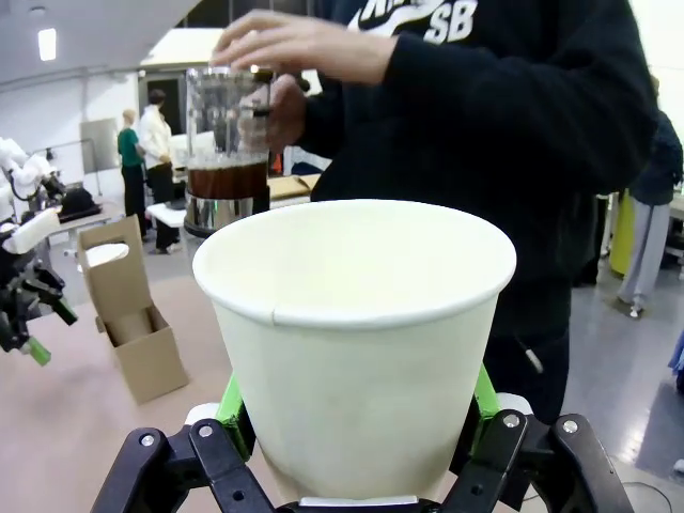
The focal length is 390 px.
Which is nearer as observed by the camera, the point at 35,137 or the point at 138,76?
the point at 35,137

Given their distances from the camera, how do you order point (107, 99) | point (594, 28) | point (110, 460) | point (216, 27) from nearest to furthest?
point (594, 28) < point (110, 460) < point (107, 99) < point (216, 27)

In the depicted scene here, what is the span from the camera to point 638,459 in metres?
1.149

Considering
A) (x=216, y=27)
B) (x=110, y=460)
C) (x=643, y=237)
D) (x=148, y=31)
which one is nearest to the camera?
(x=110, y=460)

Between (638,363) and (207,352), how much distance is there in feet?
7.649

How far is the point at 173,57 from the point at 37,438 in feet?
21.260

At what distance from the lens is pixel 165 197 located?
3890 mm

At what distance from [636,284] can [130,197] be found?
5058 mm

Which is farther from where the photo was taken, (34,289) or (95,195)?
(95,195)

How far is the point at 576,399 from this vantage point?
5.236 feet

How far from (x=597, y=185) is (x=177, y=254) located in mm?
3862

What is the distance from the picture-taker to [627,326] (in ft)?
7.105

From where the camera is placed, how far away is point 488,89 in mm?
271

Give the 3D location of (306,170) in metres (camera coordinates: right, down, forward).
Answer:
(-0.195, -0.510, 2.046)

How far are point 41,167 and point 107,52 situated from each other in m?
3.588

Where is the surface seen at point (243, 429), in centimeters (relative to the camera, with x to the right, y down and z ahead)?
(-2.9, 4.7, 10.3)

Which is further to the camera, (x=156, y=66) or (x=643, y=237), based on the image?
(x=156, y=66)

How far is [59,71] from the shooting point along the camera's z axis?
157.45 inches

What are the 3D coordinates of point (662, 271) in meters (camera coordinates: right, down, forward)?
(3.199, 0.064, 2.960)

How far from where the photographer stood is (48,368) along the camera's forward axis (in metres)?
0.501

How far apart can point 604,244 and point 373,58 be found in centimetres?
449.5

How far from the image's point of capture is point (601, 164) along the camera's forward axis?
265 mm

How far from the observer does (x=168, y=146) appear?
3.773 metres
